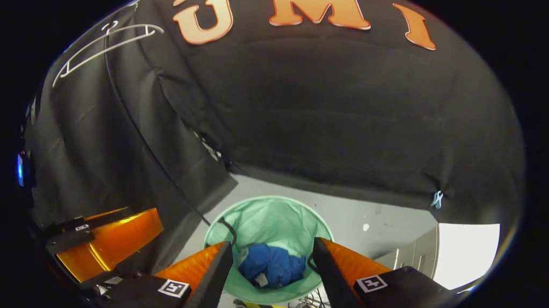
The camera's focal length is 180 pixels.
Q1. Could you figure out which of pixel (x=227, y=145) and pixel (x=146, y=107) is farther away?
[A] pixel (x=146, y=107)
[B] pixel (x=227, y=145)
A1. B

Q2. Could you figure out which of pixel (x=311, y=179) and pixel (x=354, y=84) is farther away?
[A] pixel (x=311, y=179)
[B] pixel (x=354, y=84)
A2. A

Q3. Could you figure out which of pixel (x=183, y=247) and pixel (x=368, y=279) is farther away?
[A] pixel (x=368, y=279)
[B] pixel (x=183, y=247)
A3. B

Q4. Can you measure pixel (x=146, y=107) to pixel (x=354, y=84)?
[A] 2.413 meters
[B] 1.001 meters
[C] 1.555 meters
A4. B

